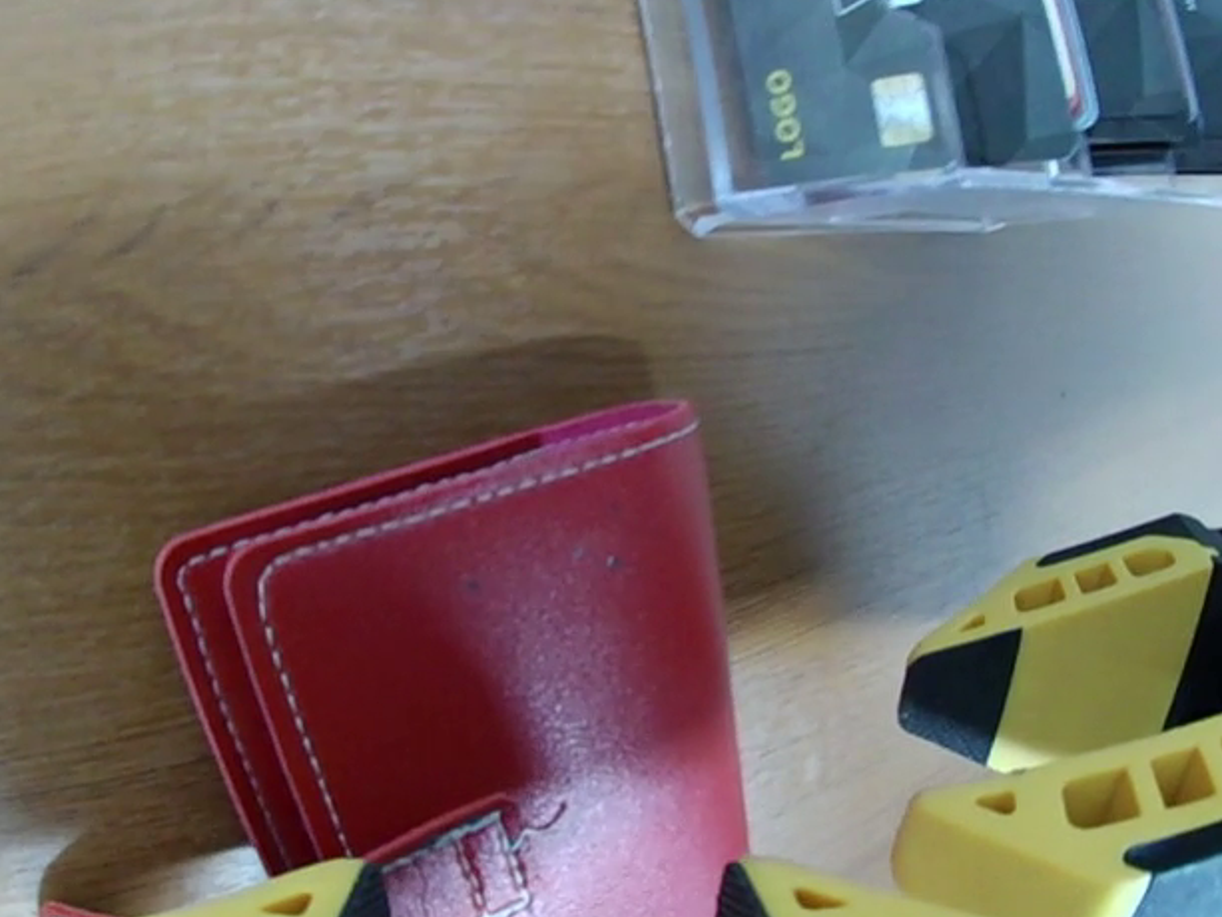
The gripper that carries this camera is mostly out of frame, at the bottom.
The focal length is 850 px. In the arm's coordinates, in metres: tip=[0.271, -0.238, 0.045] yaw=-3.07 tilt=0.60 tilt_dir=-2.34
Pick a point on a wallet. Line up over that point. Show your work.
Wallet: at (455, 664)
Spot straight below the gripper: (525, 818)
Offset right in the picture ≈ -0.008 m
Offset up in the picture ≈ 0.024 m
Picture right, in the arm's axes = (cos(yaw), sin(yaw)) = (cos(-3.07), sin(-3.07)) = (-0.997, -0.072)
Picture up, in the arm's axes = (-sin(yaw), cos(yaw)) = (0.072, -0.997)
Move = offset right · picture right + offset up · picture up = -0.008 · (-0.997, -0.072) + 0.024 · (0.072, -0.997) = (0.010, -0.023) m
New position = tip + move = (0.271, -0.238) + (0.010, -0.023) = (0.281, -0.261) m
Distance to move = √(0.010² + (-0.023)²) = 0.025 m
Lined up to begin with (within 0.02 m)? 0.025 ≥ 0.02, so no
